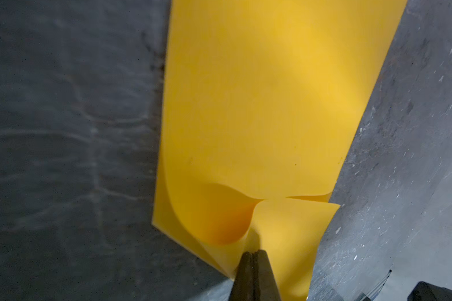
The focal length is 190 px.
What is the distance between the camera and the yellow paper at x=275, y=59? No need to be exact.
61 mm
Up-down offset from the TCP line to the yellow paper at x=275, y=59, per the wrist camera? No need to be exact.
Up by 86 mm
